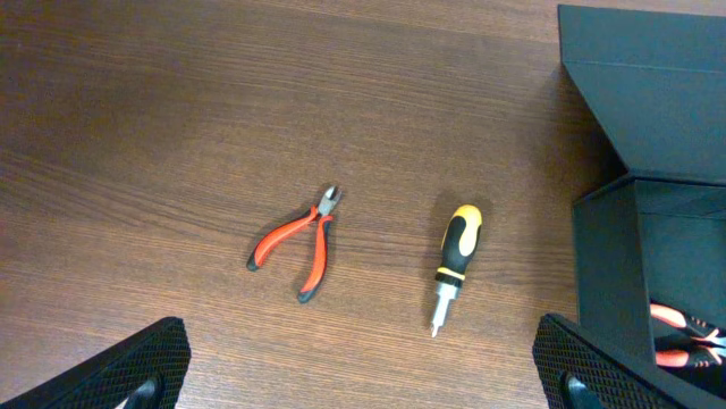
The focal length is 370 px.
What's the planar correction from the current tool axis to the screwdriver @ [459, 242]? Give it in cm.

In gripper coordinates, pointing the fingers straight at the screwdriver @ [459, 242] calls for a shift of 8.5 centimetres right and 9.9 centimetres down.

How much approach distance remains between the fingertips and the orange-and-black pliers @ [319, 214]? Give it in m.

Counting only the direction the gripper points, the orange-and-black pliers @ [319, 214] is ahead of the jaw tips by 0.237 metres.

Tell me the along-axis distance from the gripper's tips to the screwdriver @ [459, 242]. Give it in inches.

Along the tool axis, the screwdriver @ [459, 242] sits beyond the tool tip by 8.0 inches.

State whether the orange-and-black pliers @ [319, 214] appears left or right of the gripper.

In this image, the orange-and-black pliers @ [319, 214] sits on the gripper's left.

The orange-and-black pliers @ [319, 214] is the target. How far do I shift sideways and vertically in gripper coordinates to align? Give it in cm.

Aligning the claw with the orange-and-black pliers @ [319, 214] in gripper coordinates takes 4.1 centimetres left and 8.8 centimetres down.

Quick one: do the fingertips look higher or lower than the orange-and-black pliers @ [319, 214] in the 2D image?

The fingertips are lower in the 2D image.

